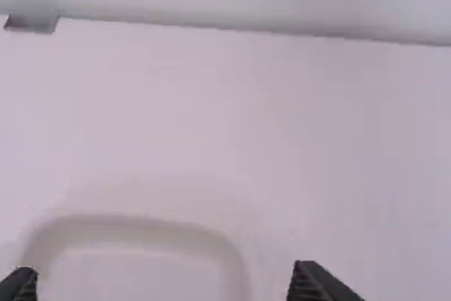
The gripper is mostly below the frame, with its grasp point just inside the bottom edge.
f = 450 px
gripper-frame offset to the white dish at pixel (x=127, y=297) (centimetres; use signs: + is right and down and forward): [-3, +21, +20]
